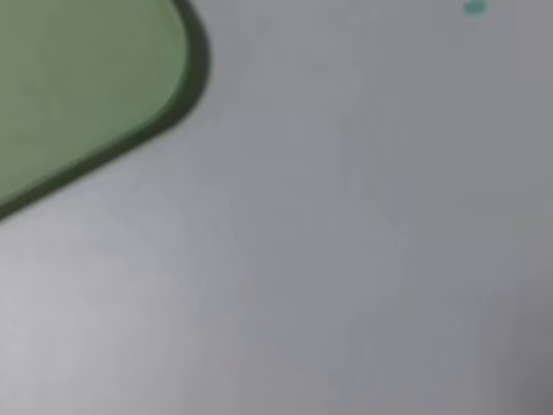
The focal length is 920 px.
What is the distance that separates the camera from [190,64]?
35.1 centimetres

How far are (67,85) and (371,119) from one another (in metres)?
0.12

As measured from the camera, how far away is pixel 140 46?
0.35m

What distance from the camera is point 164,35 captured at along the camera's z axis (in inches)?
13.89

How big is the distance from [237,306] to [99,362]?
0.06 meters

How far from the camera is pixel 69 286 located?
351 millimetres

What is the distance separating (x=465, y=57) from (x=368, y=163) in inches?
2.14

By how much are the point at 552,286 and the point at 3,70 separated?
0.726ft

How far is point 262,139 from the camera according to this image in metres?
0.35

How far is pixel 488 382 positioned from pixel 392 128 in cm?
9.8

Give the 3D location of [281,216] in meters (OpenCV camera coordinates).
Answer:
(0.002, 0.003, 0.343)

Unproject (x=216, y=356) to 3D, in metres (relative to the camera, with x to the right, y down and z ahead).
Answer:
(-0.022, 0.054, 0.341)

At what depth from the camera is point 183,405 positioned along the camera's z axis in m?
0.34

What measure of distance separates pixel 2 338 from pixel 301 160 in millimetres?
129

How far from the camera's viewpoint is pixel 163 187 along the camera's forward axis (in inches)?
13.76

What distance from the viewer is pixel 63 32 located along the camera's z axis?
35.8 centimetres

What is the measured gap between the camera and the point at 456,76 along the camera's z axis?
0.34m

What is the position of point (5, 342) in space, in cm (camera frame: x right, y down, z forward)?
(-10.0, 5.0, 35.2)
